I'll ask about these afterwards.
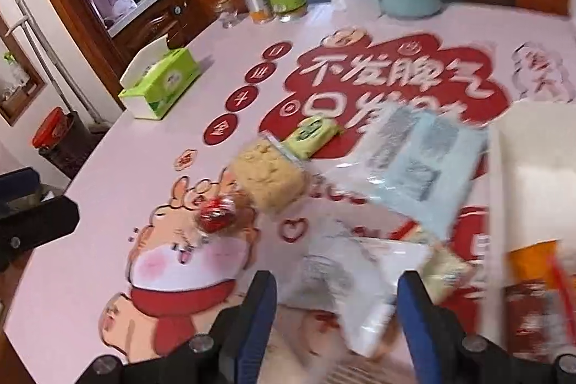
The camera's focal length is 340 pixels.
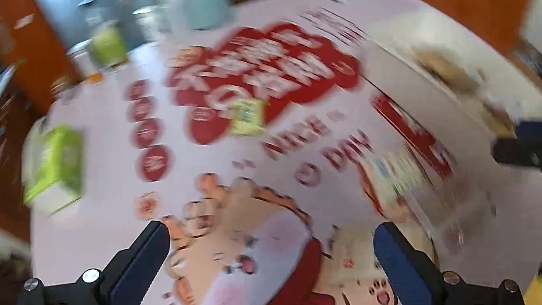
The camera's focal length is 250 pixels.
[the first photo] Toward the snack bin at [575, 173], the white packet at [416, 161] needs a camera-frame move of 0.177 meters right, 0.010 meters down and 0.024 meters back.
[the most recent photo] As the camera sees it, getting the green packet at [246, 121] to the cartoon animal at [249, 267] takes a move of 0.009 meters right, 0.166 meters down and 0.090 meters back.
